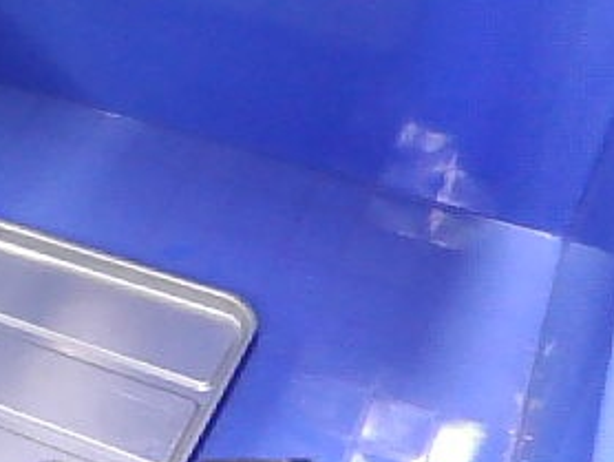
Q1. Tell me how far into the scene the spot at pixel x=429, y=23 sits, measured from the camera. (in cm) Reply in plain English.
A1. The spot at pixel x=429, y=23 lies at roughly 48.0cm from the camera.

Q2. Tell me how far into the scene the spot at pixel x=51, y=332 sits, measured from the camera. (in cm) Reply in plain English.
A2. The spot at pixel x=51, y=332 lies at roughly 46.6cm from the camera.

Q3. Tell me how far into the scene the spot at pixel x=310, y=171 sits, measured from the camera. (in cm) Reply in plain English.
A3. The spot at pixel x=310, y=171 lies at roughly 55.4cm from the camera.

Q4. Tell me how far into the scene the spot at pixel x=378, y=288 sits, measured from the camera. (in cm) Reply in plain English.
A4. The spot at pixel x=378, y=288 lies at roughly 50.3cm from the camera.

